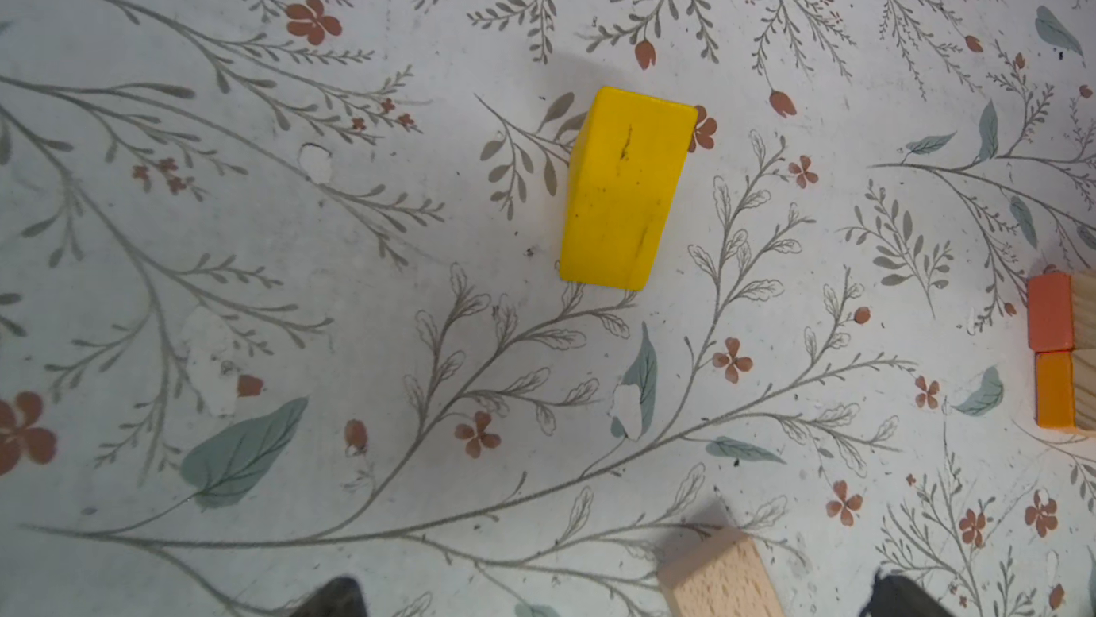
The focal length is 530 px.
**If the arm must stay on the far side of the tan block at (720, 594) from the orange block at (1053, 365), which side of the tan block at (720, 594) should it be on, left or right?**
left

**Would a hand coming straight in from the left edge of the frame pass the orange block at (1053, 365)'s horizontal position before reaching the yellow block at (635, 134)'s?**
no

